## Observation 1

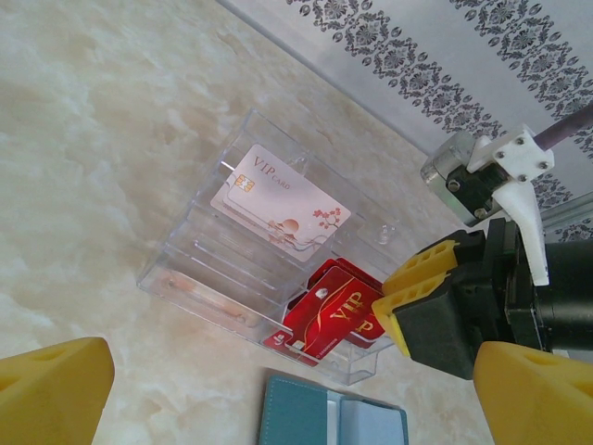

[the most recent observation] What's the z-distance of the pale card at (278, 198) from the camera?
~25.0 cm
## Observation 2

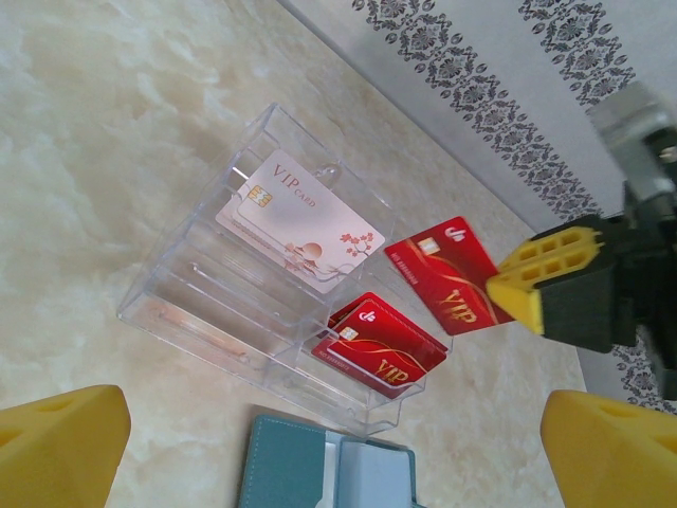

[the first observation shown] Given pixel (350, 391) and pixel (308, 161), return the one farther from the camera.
pixel (308, 161)
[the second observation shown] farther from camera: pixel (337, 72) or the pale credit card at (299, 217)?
pixel (337, 72)
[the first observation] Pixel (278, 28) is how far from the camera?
~50.2 cm
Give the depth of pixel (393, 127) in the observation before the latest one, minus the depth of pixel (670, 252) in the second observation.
44.9 cm
